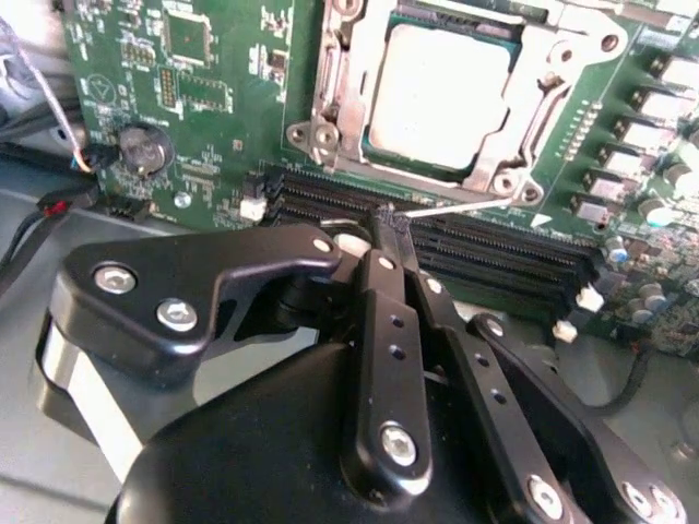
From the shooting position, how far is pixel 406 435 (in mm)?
65

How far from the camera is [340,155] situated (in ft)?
0.553

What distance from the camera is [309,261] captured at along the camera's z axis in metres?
0.105

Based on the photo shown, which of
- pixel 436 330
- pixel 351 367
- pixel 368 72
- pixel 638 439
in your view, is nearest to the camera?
pixel 351 367

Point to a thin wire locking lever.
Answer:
[463, 205]

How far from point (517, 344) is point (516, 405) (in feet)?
0.111

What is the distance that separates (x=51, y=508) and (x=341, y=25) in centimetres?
16.7

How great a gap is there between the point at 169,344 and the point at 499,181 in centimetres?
13.4

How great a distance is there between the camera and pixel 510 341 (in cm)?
11.6

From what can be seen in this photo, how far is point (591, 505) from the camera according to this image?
80 millimetres

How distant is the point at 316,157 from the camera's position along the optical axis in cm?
17.0

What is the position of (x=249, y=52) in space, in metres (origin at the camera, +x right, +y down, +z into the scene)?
(-0.036, -0.075, 0.156)

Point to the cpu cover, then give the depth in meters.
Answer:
(338, 93), 0.152 meters

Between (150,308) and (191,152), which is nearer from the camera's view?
(150,308)

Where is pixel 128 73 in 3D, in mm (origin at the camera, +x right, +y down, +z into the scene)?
(-87, -74, 170)

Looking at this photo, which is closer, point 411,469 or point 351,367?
point 411,469

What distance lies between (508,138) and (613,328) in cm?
11.4

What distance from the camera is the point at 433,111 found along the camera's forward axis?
0.148m

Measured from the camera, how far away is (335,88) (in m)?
0.151
